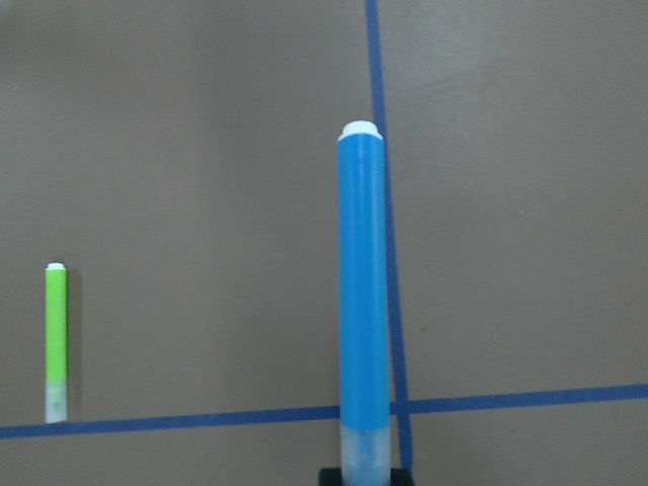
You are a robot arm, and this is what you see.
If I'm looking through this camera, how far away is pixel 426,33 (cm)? 38.3 cm
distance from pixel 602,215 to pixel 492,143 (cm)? 9.7 cm
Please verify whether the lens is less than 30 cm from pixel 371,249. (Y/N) Y
